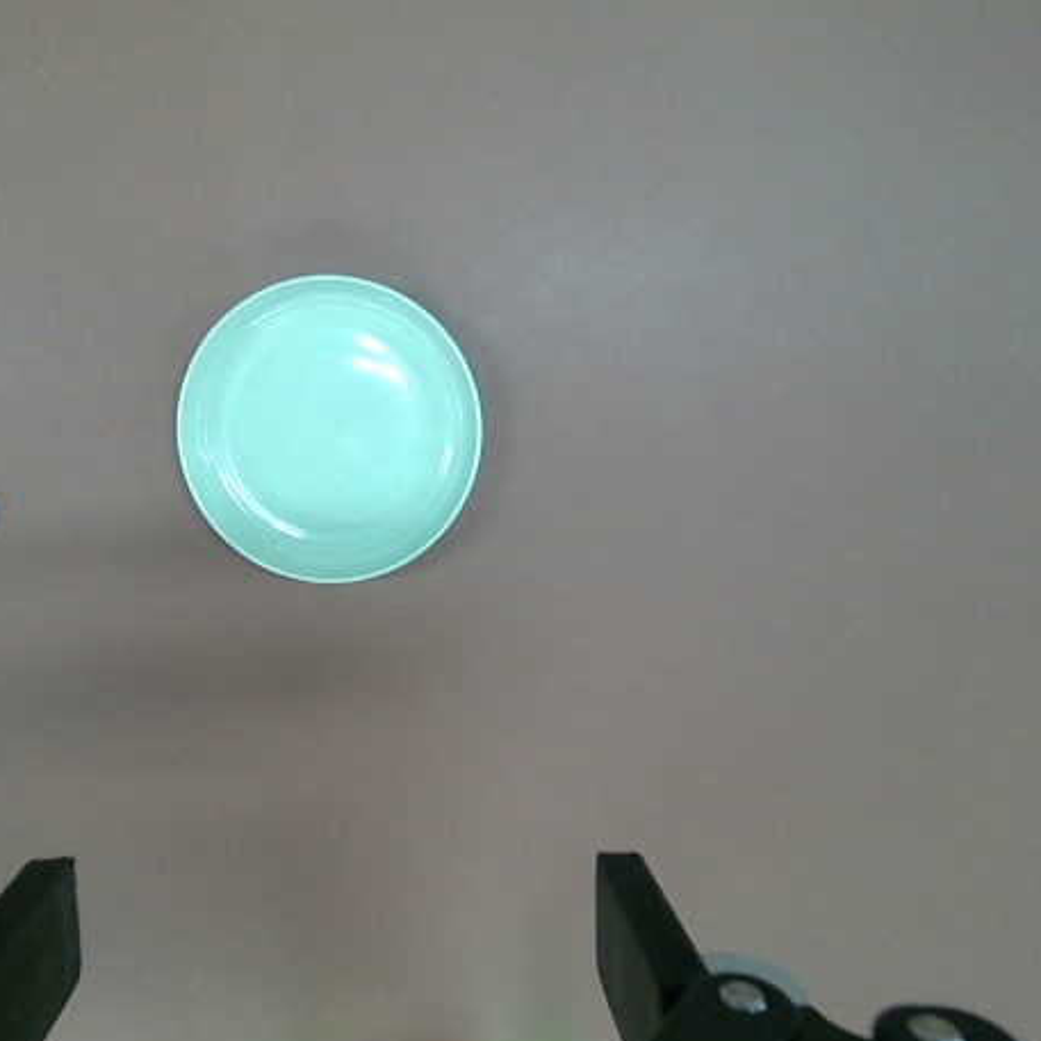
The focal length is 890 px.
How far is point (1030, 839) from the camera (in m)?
0.624
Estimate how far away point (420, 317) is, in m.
0.566
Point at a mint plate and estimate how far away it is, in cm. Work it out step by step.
Pixel: (329, 429)
Opposite edges: (329, 276), (329, 582)
Apparent span = 582 - 276 = 306 px
Actual span: about 19.8 cm
Distance = focal length * actual span / apparent span = 890 * 19.8 / 306 = 57.6 cm
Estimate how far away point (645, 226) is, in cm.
56.2
